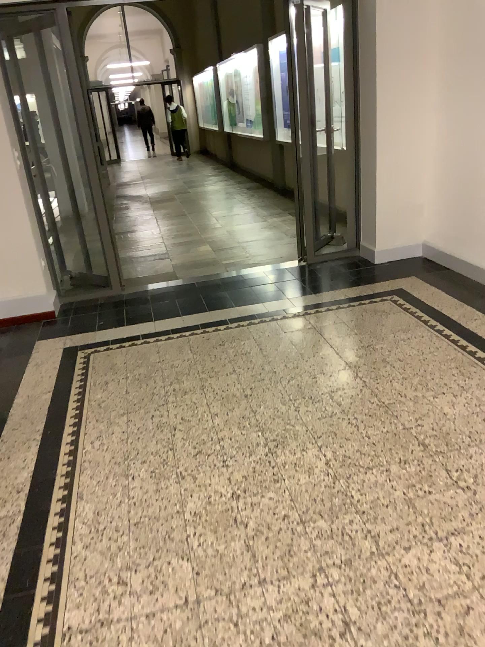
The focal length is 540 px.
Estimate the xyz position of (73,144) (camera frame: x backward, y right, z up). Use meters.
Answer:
(-4.11, -1.29, 1.32)

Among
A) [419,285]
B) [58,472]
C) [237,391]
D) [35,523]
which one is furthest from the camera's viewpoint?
[419,285]

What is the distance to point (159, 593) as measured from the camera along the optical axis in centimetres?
166

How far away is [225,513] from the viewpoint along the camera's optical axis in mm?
1955

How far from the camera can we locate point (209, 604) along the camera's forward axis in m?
1.61

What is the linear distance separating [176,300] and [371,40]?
95.7 inches

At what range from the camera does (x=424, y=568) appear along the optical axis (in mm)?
1653

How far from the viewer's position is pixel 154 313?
4.04 meters

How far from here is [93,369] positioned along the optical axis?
10.7 ft

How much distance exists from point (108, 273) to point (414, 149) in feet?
8.83

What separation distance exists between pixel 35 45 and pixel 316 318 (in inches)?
117

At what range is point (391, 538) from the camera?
1773 millimetres

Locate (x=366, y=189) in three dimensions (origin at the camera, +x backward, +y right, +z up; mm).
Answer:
(-4453, 1036, 1052)

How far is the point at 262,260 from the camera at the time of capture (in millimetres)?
4980

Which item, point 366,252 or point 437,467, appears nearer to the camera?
point 437,467

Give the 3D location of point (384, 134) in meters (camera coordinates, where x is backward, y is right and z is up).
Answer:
(-4.28, 1.14, 1.45)

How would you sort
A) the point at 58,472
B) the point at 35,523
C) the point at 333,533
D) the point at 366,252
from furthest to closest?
the point at 366,252 > the point at 58,472 > the point at 35,523 > the point at 333,533

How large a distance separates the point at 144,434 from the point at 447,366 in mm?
1599

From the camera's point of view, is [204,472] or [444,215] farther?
[444,215]

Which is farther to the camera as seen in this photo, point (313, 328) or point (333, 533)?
point (313, 328)

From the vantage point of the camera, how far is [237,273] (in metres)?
4.72

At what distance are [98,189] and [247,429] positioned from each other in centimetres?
257

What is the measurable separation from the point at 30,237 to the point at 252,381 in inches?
87.4
